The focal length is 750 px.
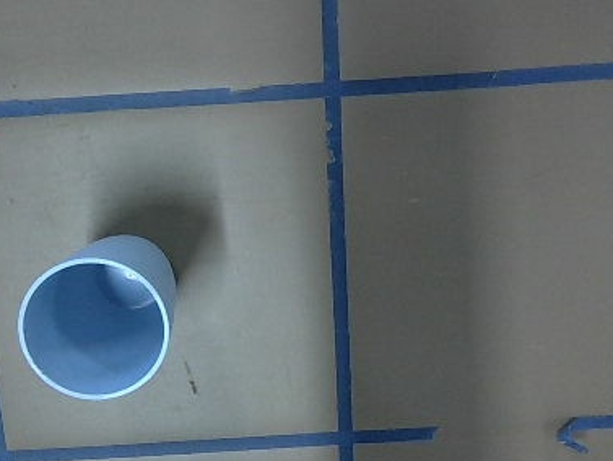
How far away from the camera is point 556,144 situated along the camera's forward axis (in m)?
0.486

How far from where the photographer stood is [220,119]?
1.553ft

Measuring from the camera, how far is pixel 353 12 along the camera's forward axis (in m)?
0.461

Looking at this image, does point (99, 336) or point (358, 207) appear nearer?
point (99, 336)

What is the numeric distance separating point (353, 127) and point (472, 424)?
8.81 inches

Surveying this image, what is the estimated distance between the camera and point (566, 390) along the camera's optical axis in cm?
52.8

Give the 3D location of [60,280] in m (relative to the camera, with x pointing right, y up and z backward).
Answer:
(-0.145, -0.030, -0.438)

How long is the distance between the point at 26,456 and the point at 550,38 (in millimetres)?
449

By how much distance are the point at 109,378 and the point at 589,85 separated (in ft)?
1.120

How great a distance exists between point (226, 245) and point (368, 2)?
177mm

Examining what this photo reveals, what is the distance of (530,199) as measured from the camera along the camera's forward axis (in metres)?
0.495

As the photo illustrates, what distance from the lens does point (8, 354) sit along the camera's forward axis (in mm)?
506

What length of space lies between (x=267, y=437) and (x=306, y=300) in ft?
0.341

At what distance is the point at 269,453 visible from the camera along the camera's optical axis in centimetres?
53.1

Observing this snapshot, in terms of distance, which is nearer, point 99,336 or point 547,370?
point 99,336

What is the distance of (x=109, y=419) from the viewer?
52.1cm

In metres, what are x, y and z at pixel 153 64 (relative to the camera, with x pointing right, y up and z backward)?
(-0.095, 0.103, -0.463)

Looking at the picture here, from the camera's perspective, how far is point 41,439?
522 mm

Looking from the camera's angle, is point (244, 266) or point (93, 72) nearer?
point (93, 72)

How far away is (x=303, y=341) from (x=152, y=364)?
133 mm

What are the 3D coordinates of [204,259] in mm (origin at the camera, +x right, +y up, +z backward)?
(-68, -19, -496)
